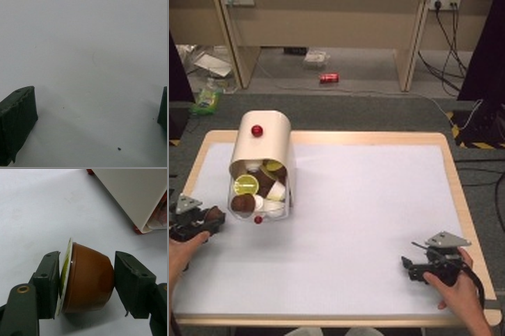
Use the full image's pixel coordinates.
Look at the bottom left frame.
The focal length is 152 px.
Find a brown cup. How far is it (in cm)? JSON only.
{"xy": [87, 279], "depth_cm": 8.3}
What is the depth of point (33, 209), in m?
0.181
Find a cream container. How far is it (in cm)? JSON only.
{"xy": [136, 197], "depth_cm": 12.9}
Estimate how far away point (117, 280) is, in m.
0.093
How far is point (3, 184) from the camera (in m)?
0.207
